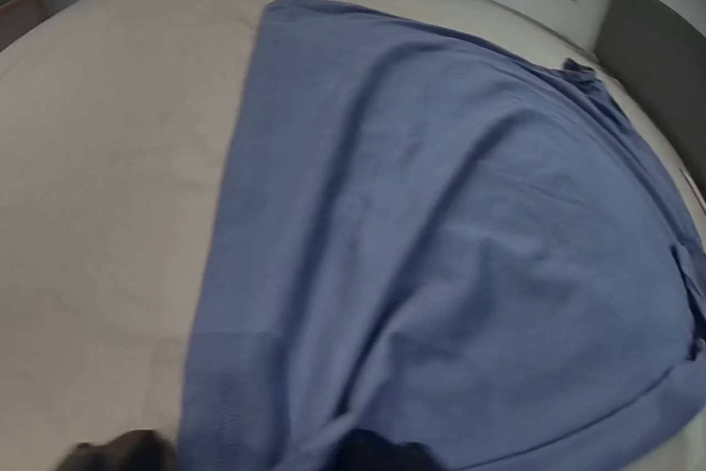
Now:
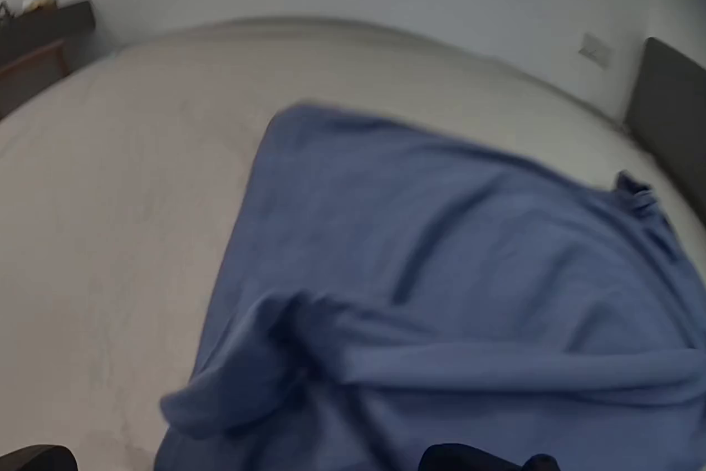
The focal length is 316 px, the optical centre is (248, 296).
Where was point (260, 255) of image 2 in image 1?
[279, 59]
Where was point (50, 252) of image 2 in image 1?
[102, 82]
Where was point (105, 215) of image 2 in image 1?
[146, 58]
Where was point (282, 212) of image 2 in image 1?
[289, 44]
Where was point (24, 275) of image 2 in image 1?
[80, 98]
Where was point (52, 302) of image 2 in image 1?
[115, 100]
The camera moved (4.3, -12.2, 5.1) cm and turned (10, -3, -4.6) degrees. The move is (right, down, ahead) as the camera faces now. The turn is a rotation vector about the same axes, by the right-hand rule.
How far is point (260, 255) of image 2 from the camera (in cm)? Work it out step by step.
In image 1: (279, 59)
Lens distortion: too large to triangulate
Depth ≈ 18.0 cm
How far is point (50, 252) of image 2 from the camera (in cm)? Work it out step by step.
In image 1: (102, 82)
Lens distortion: too large to triangulate
Depth ≈ 20.0 cm
